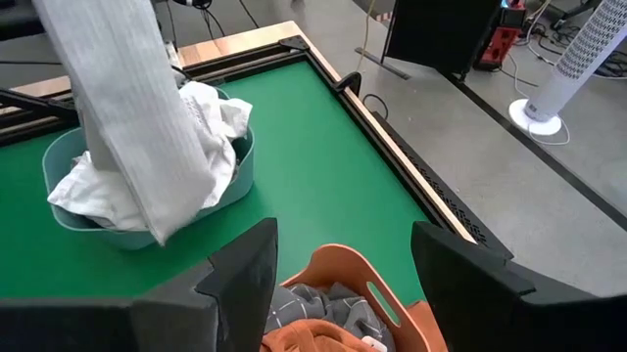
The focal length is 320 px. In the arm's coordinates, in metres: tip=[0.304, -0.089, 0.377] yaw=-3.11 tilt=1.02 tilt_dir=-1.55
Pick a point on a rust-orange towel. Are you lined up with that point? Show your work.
Rust-orange towel: pixel (312, 335)
Where the gripper would land if lowered vertically: below the picture
Gap right in the picture ≈ -0.012 m
Gap up in the picture ≈ 0.022 m
Picture right, in the arm's axes = (cos(yaw), sin(yaw)) = (cos(-3.11), sin(-3.11)) = (-1.000, -0.032)
Picture up, in the arm's axes = (-sin(yaw), cos(yaw)) = (0.032, -1.000)
Move = gap right × picture right + gap up × picture up = -0.012 × (-1.000, -0.032) + 0.022 × (0.032, -1.000) = (0.013, -0.022) m
New position = tip + move = (0.304, -0.089) + (0.013, -0.022) = (0.317, -0.111) m
Length of the move = √(0.013² + (-0.022)²) = 0.026 m
Lined up (within 0.02 m)? 0.026 ≥ 0.02, so no
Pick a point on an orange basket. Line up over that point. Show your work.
Orange basket: pixel (338, 264)
Where the gripper would land if lowered vertically: below the picture
Gap right in the picture ≈ 0.020 m
Gap up in the picture ≈ 0.110 m
Picture right, in the arm's axes = (cos(yaw), sin(yaw)) = (cos(-3.11), sin(-3.11)) = (-1.000, -0.032)
Picture up, in the arm's axes = (-sin(yaw), cos(yaw)) = (0.032, -1.000)
Move = gap right × picture right + gap up × picture up = 0.020 × (-1.000, -0.032) + 0.110 × (0.032, -1.000) = (-0.016, -0.111) m
New position = tip + move = (0.304, -0.089) + (-0.016, -0.111) = (0.288, -0.200) m
Length of the move = √((-0.016)² + (-0.111)²) = 0.112 m
Lined up before the move (within 0.02 m)? 0.112 ≥ 0.02, so no
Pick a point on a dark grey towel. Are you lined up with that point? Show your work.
Dark grey towel: pixel (301, 302)
Where the gripper would land if lowered vertically: below the picture
Gap right in the picture ≈ -0.025 m
Gap up in the picture ≈ 0.060 m
Picture right, in the arm's axes = (cos(yaw), sin(yaw)) = (cos(-3.11), sin(-3.11)) = (-1.000, -0.032)
Picture up, in the arm's axes = (-sin(yaw), cos(yaw)) = (0.032, -1.000)
Move = gap right × picture right + gap up × picture up = -0.025 × (-1.000, -0.032) + 0.060 × (0.032, -1.000) = (0.027, -0.059) m
New position = tip + move = (0.304, -0.089) + (0.027, -0.059) = (0.331, -0.148) m
Length of the move = √(0.027² + (-0.059)²) = 0.065 m
Lined up (within 0.02 m)? 0.065 ≥ 0.02, so no
